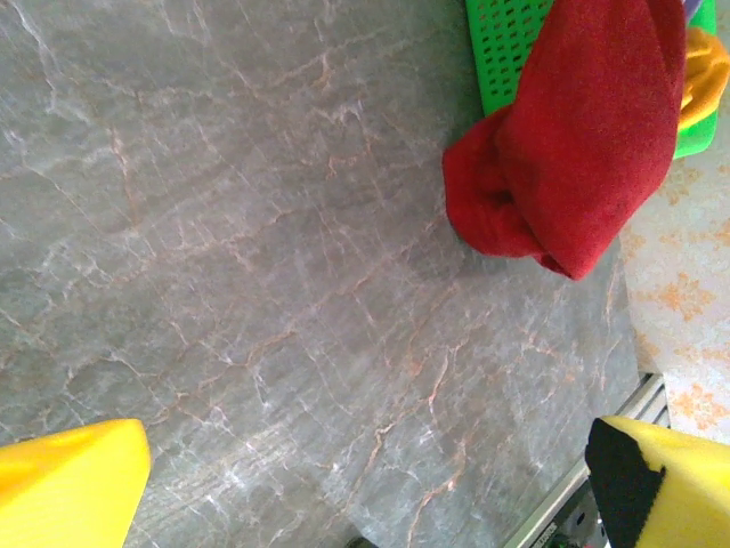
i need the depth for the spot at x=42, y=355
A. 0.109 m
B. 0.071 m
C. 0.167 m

C. 0.167 m

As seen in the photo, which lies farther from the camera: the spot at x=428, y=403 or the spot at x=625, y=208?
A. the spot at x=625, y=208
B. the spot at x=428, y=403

B. the spot at x=428, y=403

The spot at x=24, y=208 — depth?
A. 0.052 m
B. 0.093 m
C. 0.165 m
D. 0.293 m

C. 0.165 m

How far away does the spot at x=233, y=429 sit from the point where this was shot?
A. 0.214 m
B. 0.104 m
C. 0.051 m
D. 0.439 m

A. 0.214 m

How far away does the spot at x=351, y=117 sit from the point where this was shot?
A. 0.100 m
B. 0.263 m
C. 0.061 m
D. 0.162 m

B. 0.263 m

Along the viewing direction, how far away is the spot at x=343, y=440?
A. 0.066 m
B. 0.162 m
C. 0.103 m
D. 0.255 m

D. 0.255 m

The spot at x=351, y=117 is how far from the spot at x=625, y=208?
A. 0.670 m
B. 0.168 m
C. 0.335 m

B. 0.168 m

